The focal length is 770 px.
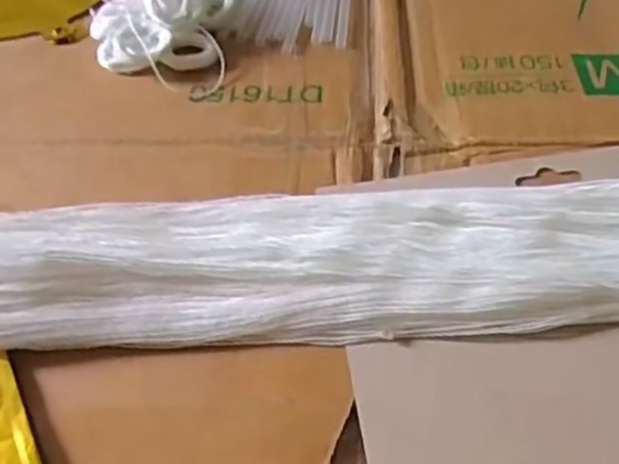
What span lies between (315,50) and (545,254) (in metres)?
0.174

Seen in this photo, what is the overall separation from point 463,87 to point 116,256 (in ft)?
0.603

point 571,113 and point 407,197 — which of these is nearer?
point 407,197

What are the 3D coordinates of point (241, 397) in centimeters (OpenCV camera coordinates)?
(-2.3, 5.6, 26.5)

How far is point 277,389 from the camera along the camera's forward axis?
26.5 cm

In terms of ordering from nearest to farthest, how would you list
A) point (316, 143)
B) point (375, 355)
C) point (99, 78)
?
point (375, 355) → point (316, 143) → point (99, 78)

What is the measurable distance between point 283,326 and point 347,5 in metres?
0.215

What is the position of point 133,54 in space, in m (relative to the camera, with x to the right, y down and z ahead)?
(-0.085, -0.086, 0.375)

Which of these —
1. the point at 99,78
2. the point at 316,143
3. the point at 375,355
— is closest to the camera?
the point at 375,355

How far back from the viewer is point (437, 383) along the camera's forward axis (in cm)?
26.4

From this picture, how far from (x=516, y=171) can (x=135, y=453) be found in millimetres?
186

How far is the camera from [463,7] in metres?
0.413

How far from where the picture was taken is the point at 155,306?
0.278m

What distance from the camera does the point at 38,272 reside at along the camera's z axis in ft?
0.907

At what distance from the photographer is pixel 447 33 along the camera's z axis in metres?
0.397

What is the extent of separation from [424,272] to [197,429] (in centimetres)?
9.5

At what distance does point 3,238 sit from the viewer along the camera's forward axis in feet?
0.940

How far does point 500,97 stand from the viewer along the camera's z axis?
14.09 inches

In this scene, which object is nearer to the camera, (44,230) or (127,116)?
(44,230)

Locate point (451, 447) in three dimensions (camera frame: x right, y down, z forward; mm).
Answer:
(46, 69, 248)

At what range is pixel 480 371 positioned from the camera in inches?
10.49

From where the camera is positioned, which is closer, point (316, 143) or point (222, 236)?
point (222, 236)

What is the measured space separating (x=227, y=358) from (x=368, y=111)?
0.468 ft
